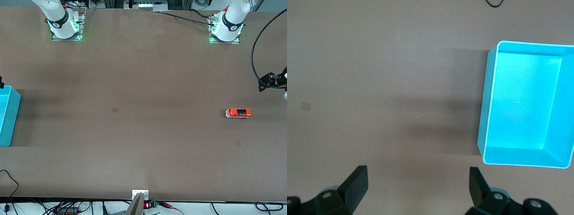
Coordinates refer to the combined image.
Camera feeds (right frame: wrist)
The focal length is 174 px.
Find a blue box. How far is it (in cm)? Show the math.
Pixel: (486, 112)
Edges: (524, 166), (531, 43)
Size in the image = √((531 - 524)² + (166 - 43)²) = 123 px
Actual size ≈ 32.3 cm
Distance = focal length · actual size / size in the image = 174 · 32.3 / 123 = 45.7 cm
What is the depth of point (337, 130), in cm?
55.8
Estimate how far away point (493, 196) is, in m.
0.104
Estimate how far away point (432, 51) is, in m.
0.513
